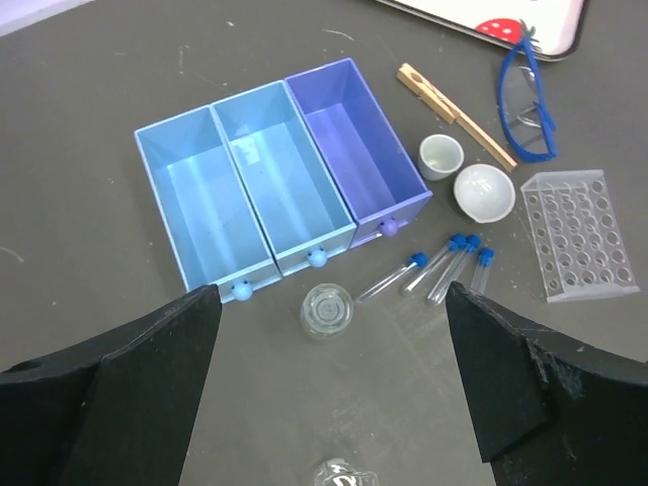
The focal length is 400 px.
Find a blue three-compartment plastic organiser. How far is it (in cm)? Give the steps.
Position in the image: (250, 203)
Edges: (219, 101), (280, 279)
Apparent size = sqrt((280 - 219)^2 + (279 - 101)^2) = 188 px
Real size: about 18.0 cm
Depth = focal length * real size / apparent size = 400 * 18.0 / 188 = 38.3 cm
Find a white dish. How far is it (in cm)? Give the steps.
Position in the image: (484, 191)
Edges: (462, 170), (506, 214)
Apparent size = sqrt((506 - 462)^2 + (214 - 170)^2) = 62 px
Real size: about 6.5 cm
Depth = focal length * real size / apparent size = 400 * 6.5 / 62 = 41.9 cm
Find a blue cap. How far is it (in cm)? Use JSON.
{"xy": [419, 258], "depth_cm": 40.8}
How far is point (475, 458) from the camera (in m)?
0.363
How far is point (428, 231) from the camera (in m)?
0.425
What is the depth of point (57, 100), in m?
0.447
